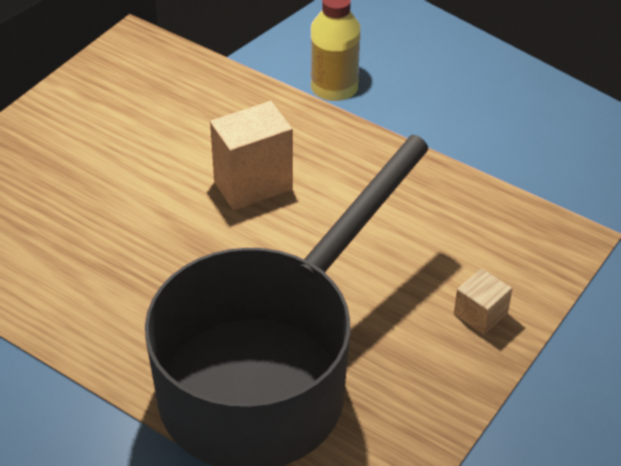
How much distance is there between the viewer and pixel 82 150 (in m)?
1.32

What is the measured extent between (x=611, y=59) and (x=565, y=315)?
184.3 centimetres

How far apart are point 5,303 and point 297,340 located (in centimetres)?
27.7

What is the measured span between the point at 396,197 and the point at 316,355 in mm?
223

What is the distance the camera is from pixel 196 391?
1.10 m

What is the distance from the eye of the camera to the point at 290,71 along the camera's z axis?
4.639ft

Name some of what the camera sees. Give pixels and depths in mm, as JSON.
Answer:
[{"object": "pot", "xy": [260, 342], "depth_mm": 1135}, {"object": "block", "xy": [482, 301], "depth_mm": 1128}]

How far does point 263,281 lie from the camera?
1.12 meters

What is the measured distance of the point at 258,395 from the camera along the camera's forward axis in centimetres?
109.4

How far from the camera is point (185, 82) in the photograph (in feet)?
4.58

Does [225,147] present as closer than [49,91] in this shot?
Yes

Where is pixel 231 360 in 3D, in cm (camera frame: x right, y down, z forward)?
(-7.1, 11.4, 112.0)

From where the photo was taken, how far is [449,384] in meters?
1.11

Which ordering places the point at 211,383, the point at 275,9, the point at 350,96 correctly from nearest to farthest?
1. the point at 211,383
2. the point at 350,96
3. the point at 275,9

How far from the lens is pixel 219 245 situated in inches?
48.20

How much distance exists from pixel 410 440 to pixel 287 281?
176mm

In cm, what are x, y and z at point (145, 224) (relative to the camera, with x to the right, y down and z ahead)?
(-16.4, -0.8, 124.3)

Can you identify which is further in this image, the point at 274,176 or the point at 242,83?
the point at 242,83
